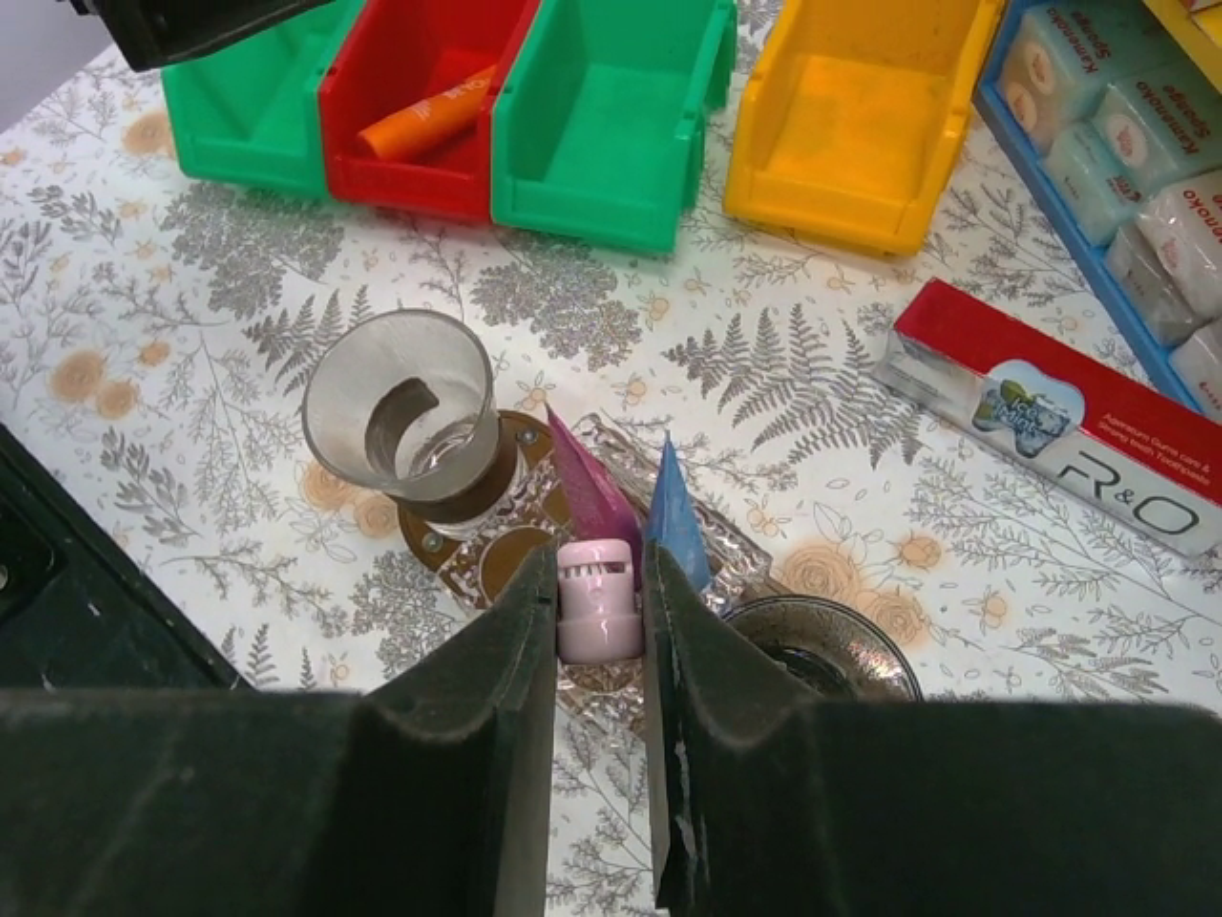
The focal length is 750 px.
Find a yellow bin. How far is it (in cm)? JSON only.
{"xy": [860, 115], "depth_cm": 50.5}
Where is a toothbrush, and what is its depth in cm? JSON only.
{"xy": [596, 608], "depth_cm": 12.8}
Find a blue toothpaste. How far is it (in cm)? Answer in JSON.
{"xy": [678, 518], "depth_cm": 25.2}
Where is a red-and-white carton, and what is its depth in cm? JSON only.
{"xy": [1060, 430], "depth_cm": 36.9}
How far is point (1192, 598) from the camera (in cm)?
36.9
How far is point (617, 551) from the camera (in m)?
0.134
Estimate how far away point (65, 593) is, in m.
0.452
